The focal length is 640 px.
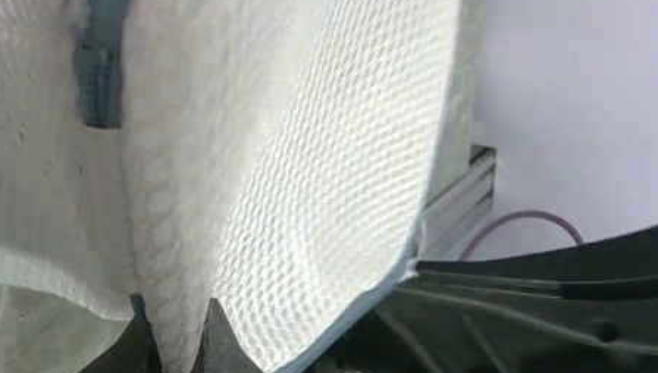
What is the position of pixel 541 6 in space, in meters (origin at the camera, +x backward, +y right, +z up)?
(-0.635, 0.189, 0.163)

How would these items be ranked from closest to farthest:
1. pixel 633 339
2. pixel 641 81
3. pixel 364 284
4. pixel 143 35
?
pixel 143 35 < pixel 364 284 < pixel 633 339 < pixel 641 81

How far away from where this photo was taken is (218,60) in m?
0.104

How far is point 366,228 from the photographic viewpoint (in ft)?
0.649

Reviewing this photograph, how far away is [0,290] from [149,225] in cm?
18.1

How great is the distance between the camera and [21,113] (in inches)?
4.20

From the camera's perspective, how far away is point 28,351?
0.852 feet

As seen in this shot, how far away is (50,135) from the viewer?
10.5 cm

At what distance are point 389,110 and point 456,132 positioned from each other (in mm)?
439

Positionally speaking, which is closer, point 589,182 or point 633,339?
point 633,339

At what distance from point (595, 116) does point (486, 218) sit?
6.13 inches

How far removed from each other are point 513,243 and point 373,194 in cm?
57.8

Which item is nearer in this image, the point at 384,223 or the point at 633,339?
the point at 384,223

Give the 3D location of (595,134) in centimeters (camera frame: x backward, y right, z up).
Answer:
(-65.2, 24.5, 4.7)

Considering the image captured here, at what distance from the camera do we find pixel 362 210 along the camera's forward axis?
0.195 metres

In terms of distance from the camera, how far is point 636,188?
0.649 metres

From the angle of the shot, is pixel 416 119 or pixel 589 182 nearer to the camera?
pixel 416 119

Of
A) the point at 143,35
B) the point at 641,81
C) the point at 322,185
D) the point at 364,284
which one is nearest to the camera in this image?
the point at 143,35

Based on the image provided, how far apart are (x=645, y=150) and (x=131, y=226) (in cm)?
61.8

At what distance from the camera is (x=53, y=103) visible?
0.334 feet

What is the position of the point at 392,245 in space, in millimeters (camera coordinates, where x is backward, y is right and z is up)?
(-208, 19, -19)

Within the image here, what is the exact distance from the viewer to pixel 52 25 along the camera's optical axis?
0.099 metres

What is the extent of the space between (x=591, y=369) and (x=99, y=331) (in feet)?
0.692
